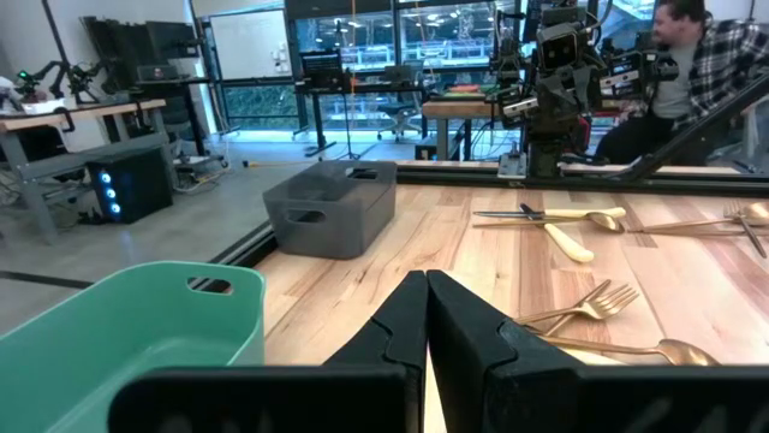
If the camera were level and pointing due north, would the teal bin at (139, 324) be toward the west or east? West
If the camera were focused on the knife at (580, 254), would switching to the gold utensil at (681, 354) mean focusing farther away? No
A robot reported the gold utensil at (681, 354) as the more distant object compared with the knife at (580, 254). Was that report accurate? No
